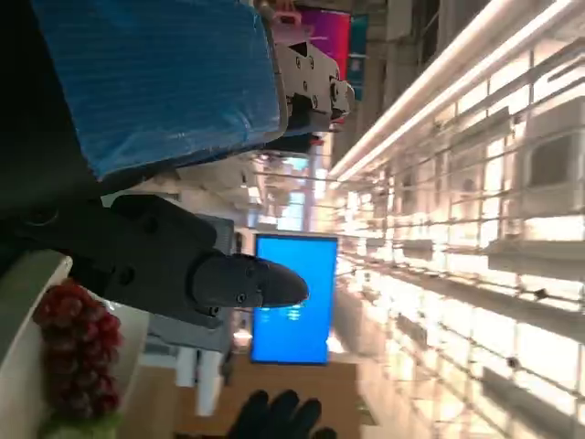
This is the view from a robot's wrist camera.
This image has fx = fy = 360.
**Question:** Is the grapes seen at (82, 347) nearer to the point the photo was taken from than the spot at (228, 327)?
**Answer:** yes

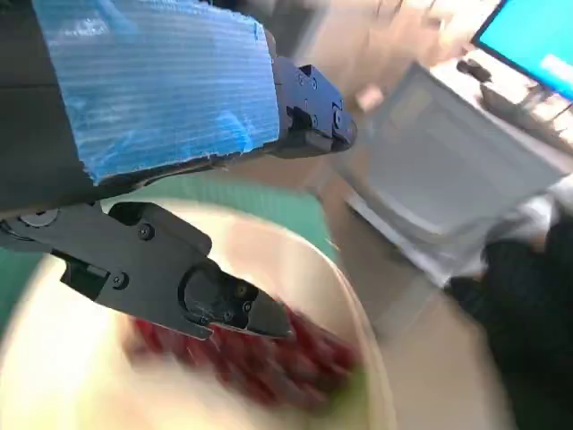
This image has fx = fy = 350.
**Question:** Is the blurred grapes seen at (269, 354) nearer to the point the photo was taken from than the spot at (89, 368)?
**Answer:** no

